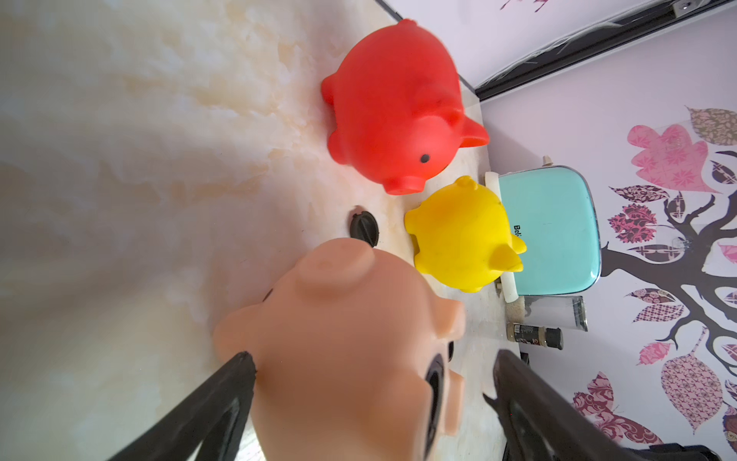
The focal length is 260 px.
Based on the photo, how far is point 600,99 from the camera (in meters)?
0.628

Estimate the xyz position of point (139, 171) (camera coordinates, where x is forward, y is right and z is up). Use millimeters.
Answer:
(120, -109, 22)

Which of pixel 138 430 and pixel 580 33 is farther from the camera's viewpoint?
pixel 580 33

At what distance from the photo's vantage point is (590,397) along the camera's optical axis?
69.3 centimetres

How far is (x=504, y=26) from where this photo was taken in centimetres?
52.6

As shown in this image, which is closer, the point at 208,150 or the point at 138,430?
the point at 138,430

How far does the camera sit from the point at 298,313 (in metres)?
0.102

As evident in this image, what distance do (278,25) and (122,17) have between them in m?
0.100

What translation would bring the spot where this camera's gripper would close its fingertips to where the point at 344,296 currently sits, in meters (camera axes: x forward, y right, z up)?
(0.009, -0.011, 0.022)

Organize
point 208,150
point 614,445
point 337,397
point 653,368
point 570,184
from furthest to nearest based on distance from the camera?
1. point 653,368
2. point 570,184
3. point 208,150
4. point 337,397
5. point 614,445

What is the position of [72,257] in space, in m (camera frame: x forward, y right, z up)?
(0.101, -0.117, -0.013)

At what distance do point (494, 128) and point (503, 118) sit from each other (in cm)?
3.3

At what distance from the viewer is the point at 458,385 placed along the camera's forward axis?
147 mm

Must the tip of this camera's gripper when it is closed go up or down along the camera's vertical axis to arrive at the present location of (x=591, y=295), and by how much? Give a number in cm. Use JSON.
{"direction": "down", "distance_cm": 13.3}

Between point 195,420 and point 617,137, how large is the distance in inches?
34.30

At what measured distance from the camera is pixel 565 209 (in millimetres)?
509

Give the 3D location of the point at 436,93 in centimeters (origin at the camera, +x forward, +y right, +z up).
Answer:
(16.8, 4.2, 7.8)

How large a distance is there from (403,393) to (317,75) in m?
0.226

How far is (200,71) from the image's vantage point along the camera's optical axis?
0.147 metres

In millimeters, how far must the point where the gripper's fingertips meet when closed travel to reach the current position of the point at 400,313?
21

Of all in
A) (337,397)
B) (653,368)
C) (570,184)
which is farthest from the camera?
(653,368)

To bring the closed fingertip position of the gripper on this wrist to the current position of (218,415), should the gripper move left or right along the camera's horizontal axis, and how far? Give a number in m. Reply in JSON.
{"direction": "left", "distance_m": 0.045}

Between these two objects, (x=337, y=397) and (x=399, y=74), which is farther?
(x=399, y=74)

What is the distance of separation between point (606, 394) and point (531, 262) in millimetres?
456

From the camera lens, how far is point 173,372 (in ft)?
0.397

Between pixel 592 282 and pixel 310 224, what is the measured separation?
0.582 metres

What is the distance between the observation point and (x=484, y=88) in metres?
0.764
